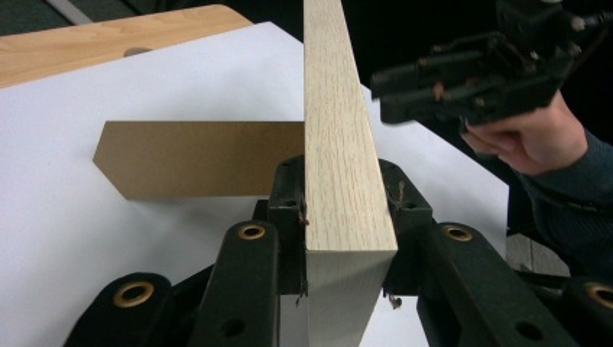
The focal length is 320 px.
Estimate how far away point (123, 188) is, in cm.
24.2
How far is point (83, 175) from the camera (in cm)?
24.7
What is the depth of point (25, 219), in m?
0.211
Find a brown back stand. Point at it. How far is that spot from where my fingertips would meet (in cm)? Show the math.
Where the fingertips would meet: at (334, 179), depth ≈ 11.2 cm
Brown back stand: at (195, 158), depth ≈ 23.1 cm
Forward = object depth - fingertip depth = 23.1 - 11.2 = 11.9 cm
Right of the fingertips ≈ -9.2 cm
Down from the fingertips ≈ -1.3 cm
Distance = √(forward² + right² + down²) = √(11.9² + (-9.2)² + (-1.3)²) = 15.1 cm
